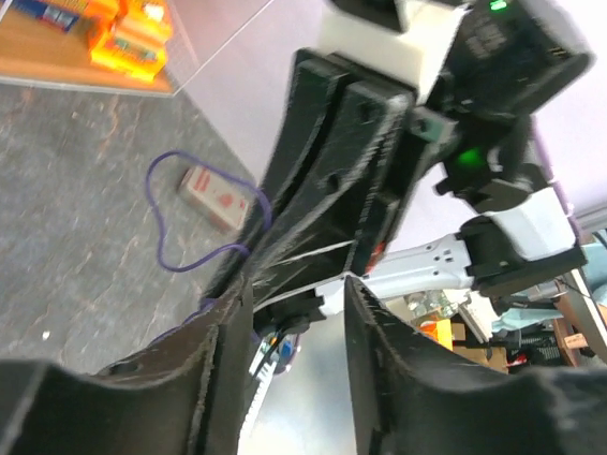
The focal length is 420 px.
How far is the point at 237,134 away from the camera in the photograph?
31.06 inches

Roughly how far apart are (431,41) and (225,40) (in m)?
0.61

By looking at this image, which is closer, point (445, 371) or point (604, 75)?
point (445, 371)

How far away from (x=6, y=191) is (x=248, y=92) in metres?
0.42

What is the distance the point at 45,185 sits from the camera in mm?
479

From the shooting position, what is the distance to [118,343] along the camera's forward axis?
0.47 meters

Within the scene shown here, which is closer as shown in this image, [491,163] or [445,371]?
[445,371]

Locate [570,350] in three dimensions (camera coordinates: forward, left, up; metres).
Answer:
(2.887, -1.850, -0.853)

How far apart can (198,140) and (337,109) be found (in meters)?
0.58

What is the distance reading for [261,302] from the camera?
20.3 cm

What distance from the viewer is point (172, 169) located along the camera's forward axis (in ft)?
2.12

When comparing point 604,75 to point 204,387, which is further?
point 604,75

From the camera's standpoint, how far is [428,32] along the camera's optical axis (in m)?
0.17

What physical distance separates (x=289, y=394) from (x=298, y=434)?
59 mm

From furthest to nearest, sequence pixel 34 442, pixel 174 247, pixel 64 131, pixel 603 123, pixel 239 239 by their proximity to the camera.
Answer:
pixel 603 123 > pixel 174 247 > pixel 64 131 > pixel 239 239 > pixel 34 442

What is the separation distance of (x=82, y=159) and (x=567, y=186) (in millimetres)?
738

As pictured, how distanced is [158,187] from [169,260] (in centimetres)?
11.3

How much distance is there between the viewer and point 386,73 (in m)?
0.18

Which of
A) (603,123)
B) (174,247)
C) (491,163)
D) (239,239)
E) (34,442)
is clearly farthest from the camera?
(603,123)

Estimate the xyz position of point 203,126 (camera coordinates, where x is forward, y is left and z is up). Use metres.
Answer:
(0.743, 0.177, 0.179)

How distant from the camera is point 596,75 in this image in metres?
0.60

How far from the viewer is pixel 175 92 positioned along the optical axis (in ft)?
2.33

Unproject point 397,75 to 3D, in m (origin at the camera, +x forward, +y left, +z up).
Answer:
(0.181, -0.040, 0.065)
